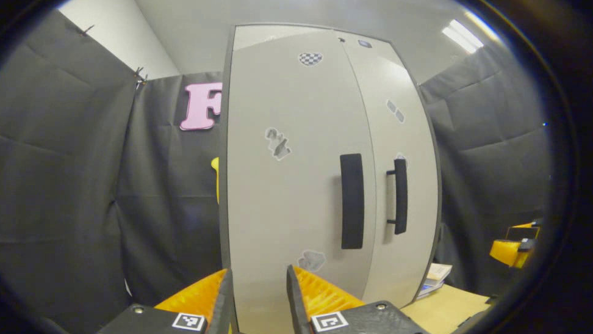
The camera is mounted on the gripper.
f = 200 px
Prompt: I want the one farther from the camera, the spot at (186, 49) or the spot at (202, 115). Reply in plain English.
Response: The spot at (186, 49) is the farther one.

Prompt: What's the z-distance of the spot at (122, 183) from the camera? Give it in millimeters. Reply in plain English.
Response: Estimated at 736 millimeters.

Prompt: Distance of the spot at (146, 304) from the lens? Give it in millimeters. Reply in plain English.
Response: About 645 millimeters from the camera.

